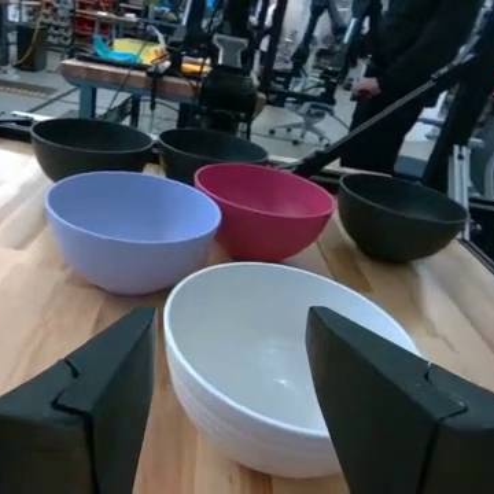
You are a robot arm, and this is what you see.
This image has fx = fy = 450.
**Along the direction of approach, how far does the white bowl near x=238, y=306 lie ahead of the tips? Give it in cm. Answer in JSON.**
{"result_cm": 19.4}

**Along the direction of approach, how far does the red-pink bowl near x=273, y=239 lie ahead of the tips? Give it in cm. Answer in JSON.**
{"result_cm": 31.7}

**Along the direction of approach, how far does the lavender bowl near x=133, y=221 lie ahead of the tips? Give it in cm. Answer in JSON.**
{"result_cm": 34.0}

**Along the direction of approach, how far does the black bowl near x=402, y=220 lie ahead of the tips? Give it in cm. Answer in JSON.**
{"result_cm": 35.7}

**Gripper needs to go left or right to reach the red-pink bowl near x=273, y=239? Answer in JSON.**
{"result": "right"}

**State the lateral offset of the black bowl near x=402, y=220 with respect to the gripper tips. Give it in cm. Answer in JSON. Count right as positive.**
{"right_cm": 20.5}

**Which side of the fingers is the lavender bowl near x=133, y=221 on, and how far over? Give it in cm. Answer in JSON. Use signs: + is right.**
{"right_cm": -7.8}

